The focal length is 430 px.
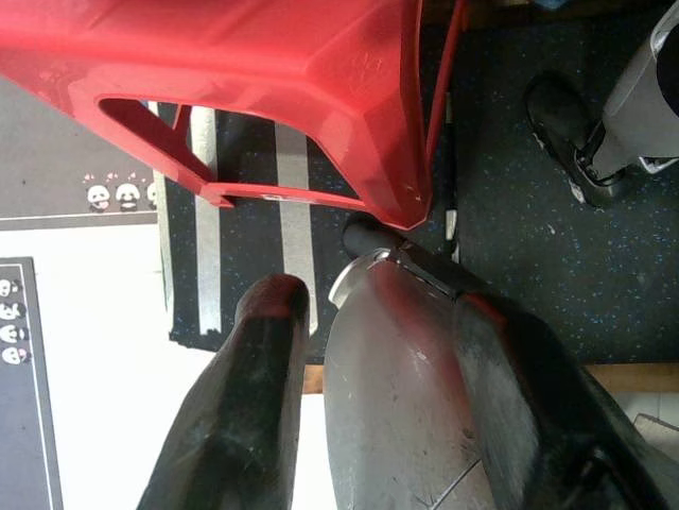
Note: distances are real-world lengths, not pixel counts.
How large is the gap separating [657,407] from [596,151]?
421mm

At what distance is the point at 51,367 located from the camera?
34.22 inches

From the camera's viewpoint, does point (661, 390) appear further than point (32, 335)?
No

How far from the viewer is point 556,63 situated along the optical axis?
0.598 m

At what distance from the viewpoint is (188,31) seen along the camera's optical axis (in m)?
0.198

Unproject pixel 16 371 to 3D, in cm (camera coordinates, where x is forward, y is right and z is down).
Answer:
(87.9, -67.1, 23.9)

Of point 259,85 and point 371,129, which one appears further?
point 371,129

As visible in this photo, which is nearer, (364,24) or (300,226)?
(364,24)

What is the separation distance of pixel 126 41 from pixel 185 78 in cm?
3.0

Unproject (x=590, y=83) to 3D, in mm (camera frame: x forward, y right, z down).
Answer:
(595, 349, -241)

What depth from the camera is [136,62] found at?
21.0 centimetres

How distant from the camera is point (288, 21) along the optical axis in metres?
0.194

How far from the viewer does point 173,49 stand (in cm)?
20.3

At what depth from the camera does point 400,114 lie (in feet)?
0.871

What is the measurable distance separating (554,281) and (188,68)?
0.598 m

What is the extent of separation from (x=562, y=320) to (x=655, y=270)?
14.7 cm

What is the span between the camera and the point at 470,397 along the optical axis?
0.085 metres
